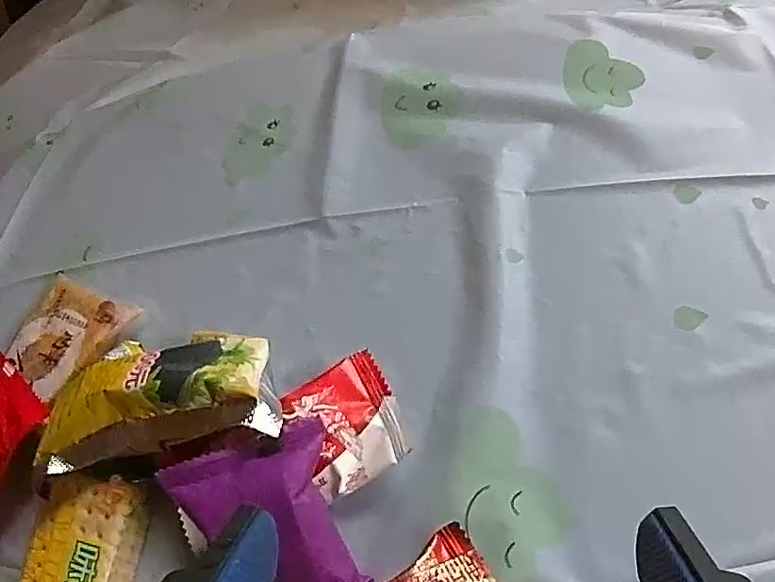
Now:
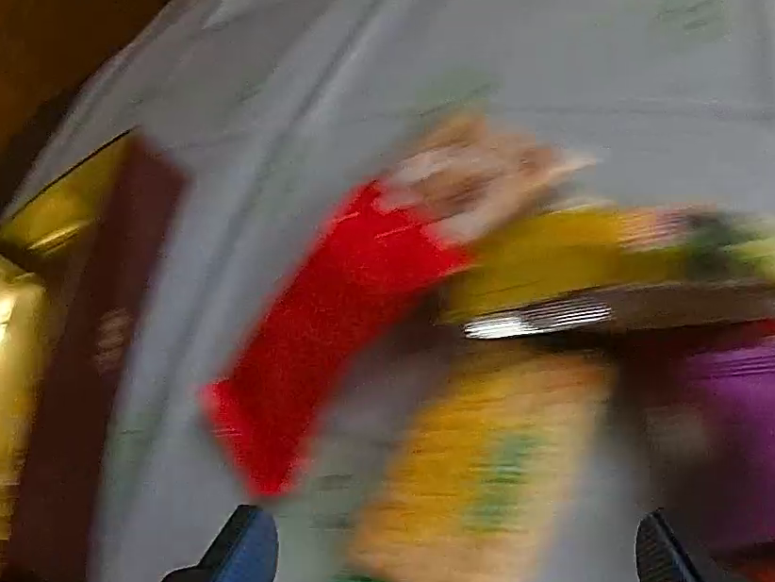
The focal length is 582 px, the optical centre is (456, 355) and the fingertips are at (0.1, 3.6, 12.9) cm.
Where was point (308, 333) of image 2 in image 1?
out of view
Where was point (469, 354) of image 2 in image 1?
[57, 487]
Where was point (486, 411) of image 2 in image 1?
[68, 531]
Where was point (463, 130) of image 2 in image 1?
[61, 294]
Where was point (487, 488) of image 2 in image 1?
out of view
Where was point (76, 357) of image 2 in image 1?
out of view
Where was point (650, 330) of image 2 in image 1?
[163, 449]
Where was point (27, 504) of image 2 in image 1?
out of view
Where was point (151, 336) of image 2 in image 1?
out of view
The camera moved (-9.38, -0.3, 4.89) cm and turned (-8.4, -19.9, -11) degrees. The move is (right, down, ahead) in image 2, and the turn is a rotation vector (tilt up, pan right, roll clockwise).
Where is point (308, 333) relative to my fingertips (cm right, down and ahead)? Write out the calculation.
Same point in image 1: out of view, so can't triangulate
Depth by eye ≈ 20.6 cm
Right of the camera = (x − centre x) × depth ÷ focal length = (308 − 456) × 20.6 ÷ 582 = -5.2 cm
Down from the camera = (y − centre y) × depth ÷ focal length = (333 − 355) × 20.6 ÷ 582 = -0.8 cm
Offset = (right, down, depth) − fingertips = (-5.2, -0.8, 20.6) − (0.1, 3.6, 12.9) = (-5.3, -4.4, 7.7) cm
Between the fingers? no
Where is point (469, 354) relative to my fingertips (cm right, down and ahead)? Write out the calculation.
Same point in image 1: (57, 487)
Lens distortion: too large to triangulate
Depth by eye ≈ 18.9 cm
Right of the camera = (x − centre x) × depth ÷ focal length = (469 − 456) × 18.9 ÷ 582 = 0.4 cm
Down from the camera = (y − centre y) × depth ÷ focal length = (354 − 355) × 18.9 ÷ 582 = 0.0 cm
Offset = (right, down, depth) − fingertips = (0.4, 0.0, 18.9) − (0.1, 3.6, 12.9) = (0.3, -3.6, 6.0) cm
Between the fingers? no
